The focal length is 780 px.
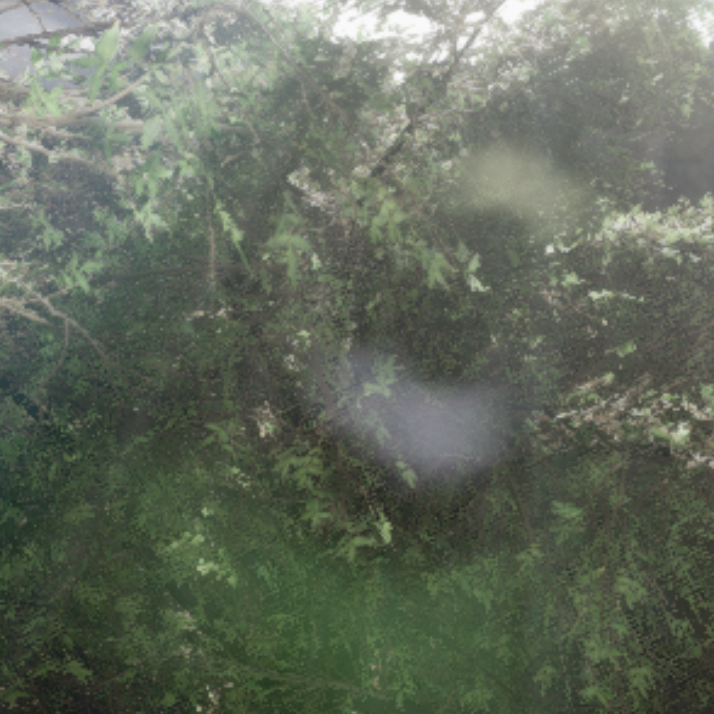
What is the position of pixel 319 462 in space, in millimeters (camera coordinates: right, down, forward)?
(-86, 274, 2170)

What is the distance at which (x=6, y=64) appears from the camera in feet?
215

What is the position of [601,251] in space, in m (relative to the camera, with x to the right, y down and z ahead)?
(2.23, -0.97, 6.75)

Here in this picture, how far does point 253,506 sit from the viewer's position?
3.40m

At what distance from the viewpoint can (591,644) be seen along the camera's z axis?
2.94 meters

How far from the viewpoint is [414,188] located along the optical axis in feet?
7.11

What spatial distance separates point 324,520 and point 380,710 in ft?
6.82

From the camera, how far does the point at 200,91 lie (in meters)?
1.76

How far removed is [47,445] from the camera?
300cm

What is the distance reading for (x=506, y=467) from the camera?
3.45 meters

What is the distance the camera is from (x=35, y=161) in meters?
7.97

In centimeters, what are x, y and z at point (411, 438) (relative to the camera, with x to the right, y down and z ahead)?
(31, 40, 408)

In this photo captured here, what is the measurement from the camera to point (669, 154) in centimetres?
1163
